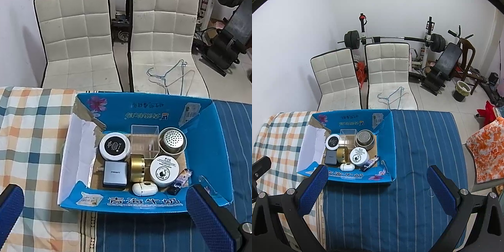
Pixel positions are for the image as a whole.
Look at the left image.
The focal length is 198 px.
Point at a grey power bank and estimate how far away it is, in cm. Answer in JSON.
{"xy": [115, 173], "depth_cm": 44.0}
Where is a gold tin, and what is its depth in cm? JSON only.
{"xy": [137, 168], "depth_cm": 41.7}
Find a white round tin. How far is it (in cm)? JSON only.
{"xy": [164, 170], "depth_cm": 43.2}
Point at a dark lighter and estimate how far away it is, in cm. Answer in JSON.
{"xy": [180, 181], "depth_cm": 42.4}
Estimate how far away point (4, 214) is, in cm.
8.7
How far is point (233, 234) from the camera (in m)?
0.061
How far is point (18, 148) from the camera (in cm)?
51.7
